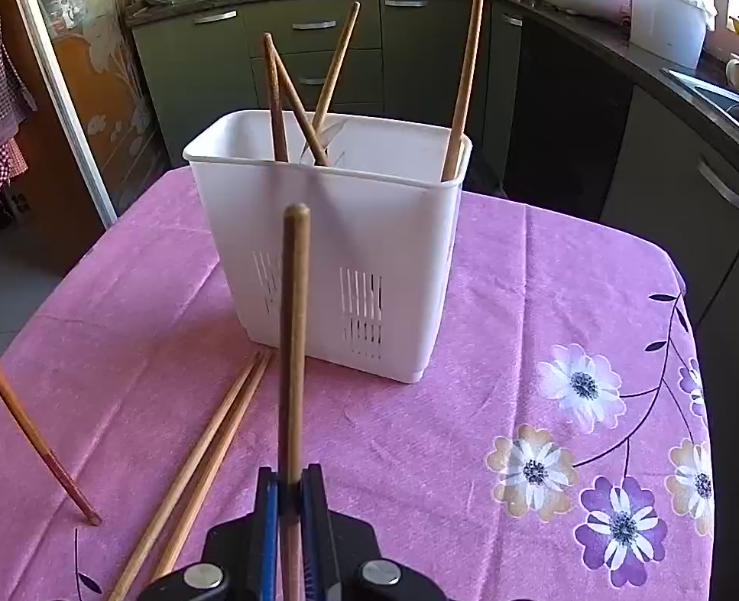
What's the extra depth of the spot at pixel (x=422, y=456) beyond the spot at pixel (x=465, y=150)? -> ~0.054m
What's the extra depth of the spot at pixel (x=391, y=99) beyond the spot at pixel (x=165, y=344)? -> ~1.346m
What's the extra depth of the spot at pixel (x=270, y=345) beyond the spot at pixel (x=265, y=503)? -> ~0.237m
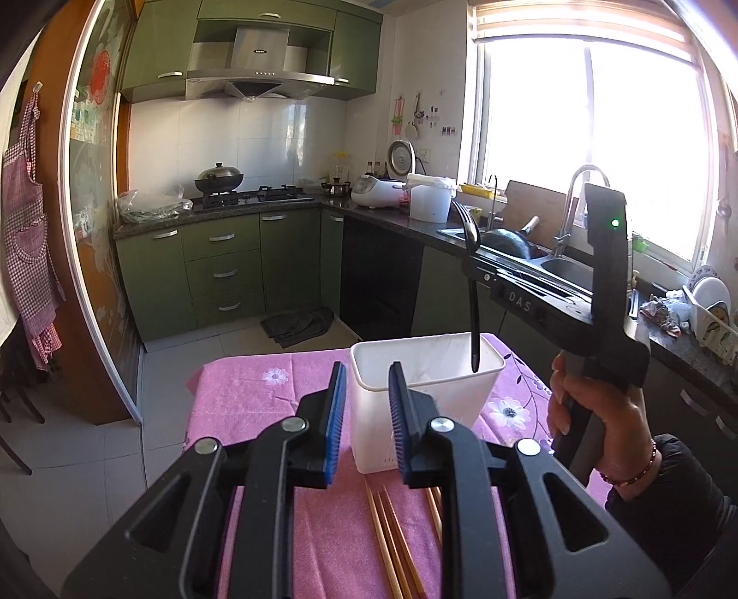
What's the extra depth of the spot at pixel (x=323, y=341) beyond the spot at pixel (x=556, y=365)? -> ~1.562m
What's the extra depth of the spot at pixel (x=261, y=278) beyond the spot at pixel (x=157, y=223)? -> ~0.512m
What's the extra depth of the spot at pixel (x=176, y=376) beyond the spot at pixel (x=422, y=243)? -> ~0.208m
